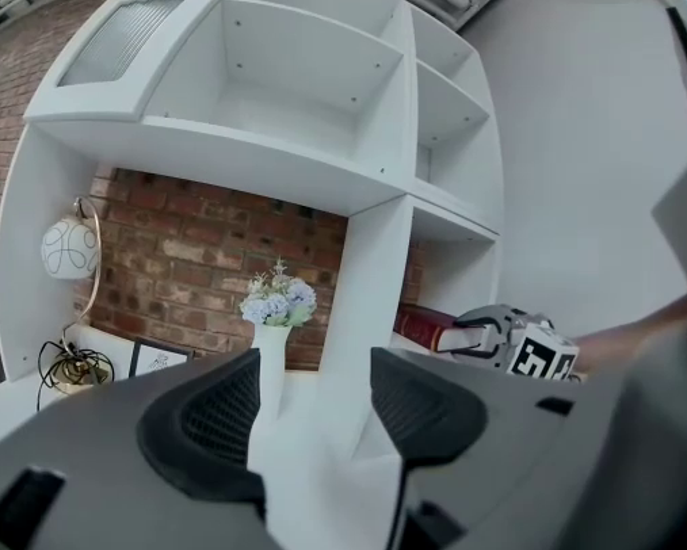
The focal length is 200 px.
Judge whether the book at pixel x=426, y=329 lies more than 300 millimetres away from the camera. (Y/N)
Y

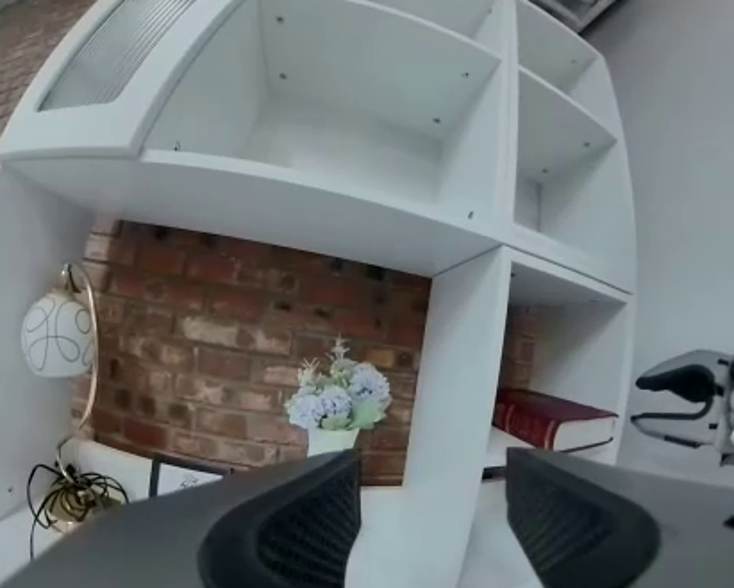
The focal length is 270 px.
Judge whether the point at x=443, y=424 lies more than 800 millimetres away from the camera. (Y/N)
N

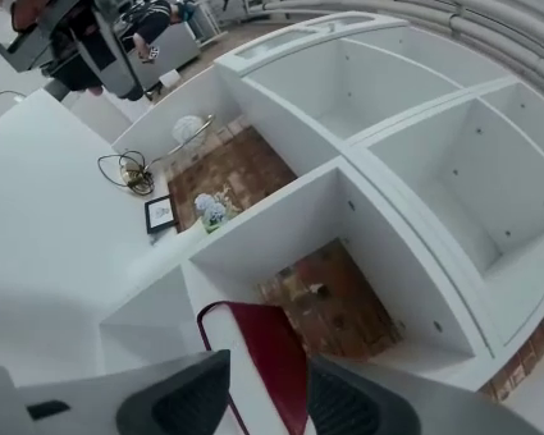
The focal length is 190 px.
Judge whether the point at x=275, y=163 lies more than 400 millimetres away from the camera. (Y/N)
Y

